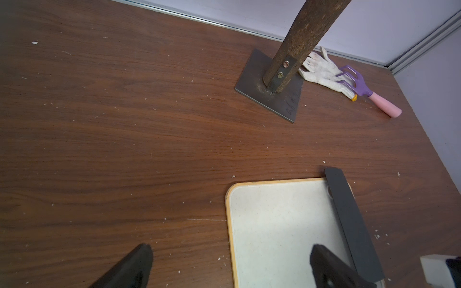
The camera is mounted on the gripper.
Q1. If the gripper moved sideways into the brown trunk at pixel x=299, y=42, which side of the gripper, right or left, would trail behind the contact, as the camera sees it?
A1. Left.

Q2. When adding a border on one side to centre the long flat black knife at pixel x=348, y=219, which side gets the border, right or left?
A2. Right.

